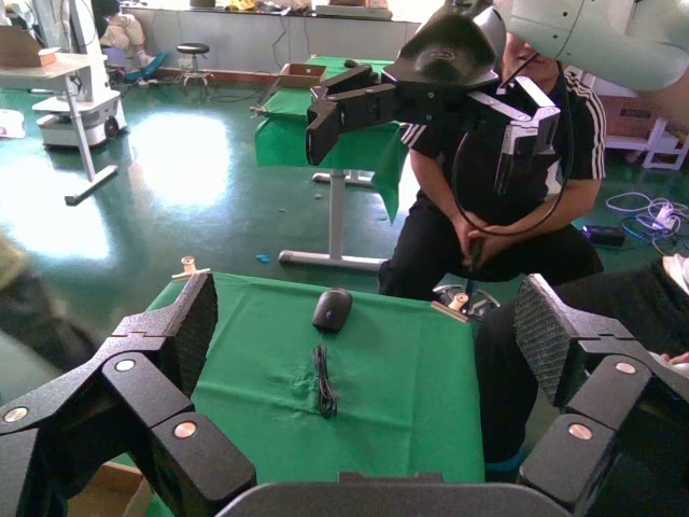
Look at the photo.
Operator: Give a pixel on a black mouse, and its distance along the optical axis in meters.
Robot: 331,310, 0.84 meters
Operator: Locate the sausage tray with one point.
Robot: Not found
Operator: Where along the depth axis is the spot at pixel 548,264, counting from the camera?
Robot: 1.18 meters
